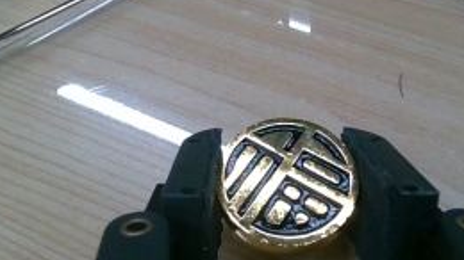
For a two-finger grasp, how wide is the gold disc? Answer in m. About 0.028 m.
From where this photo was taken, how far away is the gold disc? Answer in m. About 0.081 m.
